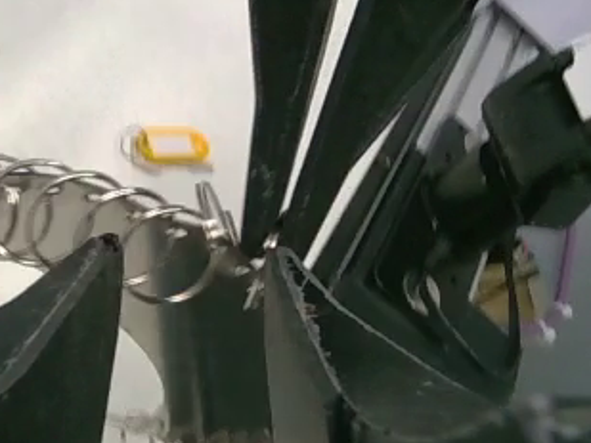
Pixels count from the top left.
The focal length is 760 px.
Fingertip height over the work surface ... 21.7 centimetres
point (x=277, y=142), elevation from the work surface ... 23.6 centimetres
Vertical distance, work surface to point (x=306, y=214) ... 22.7 centimetres
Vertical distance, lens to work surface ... 33.8 centimetres
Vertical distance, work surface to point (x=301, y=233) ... 22.2 centimetres
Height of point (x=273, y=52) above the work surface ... 25.0 centimetres
